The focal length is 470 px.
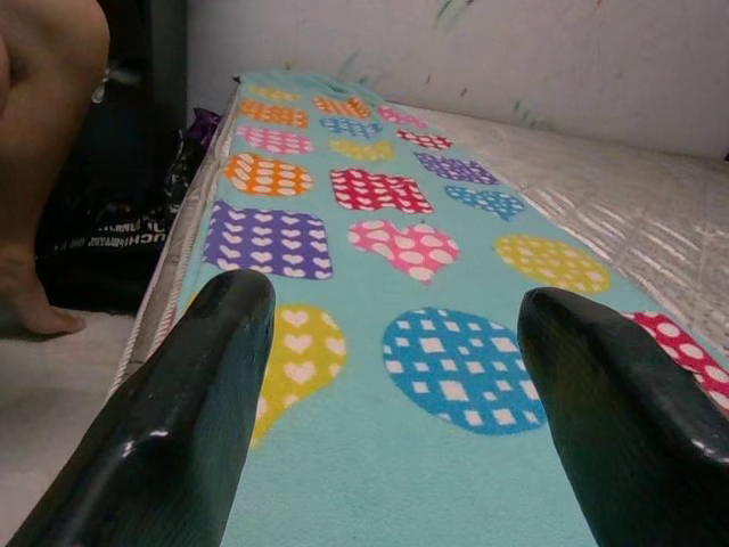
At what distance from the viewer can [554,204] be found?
77.0 centimetres

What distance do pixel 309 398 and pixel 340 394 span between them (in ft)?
0.066

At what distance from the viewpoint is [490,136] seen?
3.836 feet

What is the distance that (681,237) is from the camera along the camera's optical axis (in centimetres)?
74.9

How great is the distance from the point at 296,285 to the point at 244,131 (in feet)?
1.388

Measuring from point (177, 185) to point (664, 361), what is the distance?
905 mm

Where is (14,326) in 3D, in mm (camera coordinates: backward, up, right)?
(-817, -97, -630)

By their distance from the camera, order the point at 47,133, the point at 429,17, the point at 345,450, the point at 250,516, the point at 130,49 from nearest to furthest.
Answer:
the point at 250,516
the point at 345,450
the point at 47,133
the point at 130,49
the point at 429,17

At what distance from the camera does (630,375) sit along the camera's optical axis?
6.5cm

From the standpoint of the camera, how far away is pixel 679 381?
64mm

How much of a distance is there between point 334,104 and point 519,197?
19.58 inches

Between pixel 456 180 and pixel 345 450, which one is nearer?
pixel 345 450

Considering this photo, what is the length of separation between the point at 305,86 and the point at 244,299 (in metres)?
1.140

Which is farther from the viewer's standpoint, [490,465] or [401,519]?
[490,465]

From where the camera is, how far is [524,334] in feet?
0.333

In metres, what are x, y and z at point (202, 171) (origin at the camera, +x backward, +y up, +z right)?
(-0.620, 0.135, -0.225)

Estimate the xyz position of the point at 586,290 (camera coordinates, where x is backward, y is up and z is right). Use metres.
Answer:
(-0.497, -0.020, 0.233)

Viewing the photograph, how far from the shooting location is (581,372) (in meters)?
0.075

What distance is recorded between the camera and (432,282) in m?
0.446

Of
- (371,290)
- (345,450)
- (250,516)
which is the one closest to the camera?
(250,516)

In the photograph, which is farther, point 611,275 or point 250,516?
point 611,275

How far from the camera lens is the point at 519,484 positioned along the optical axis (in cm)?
26.0

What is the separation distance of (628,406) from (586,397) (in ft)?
0.034
